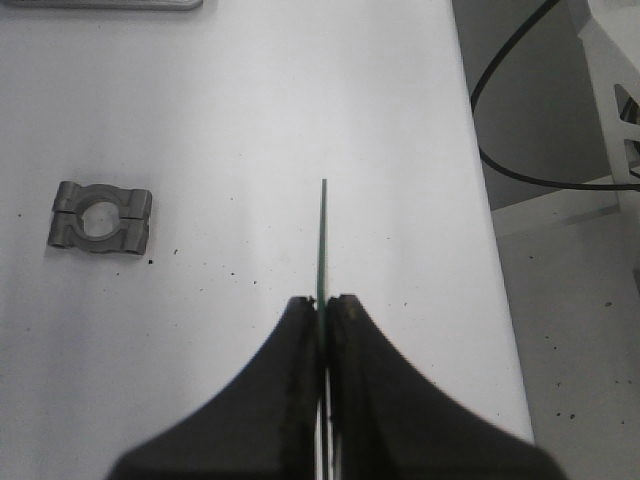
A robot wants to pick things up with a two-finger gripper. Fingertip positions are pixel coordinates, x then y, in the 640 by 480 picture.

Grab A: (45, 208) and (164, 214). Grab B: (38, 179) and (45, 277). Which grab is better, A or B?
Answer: A

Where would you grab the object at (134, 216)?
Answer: [[95, 273], [112, 171]]

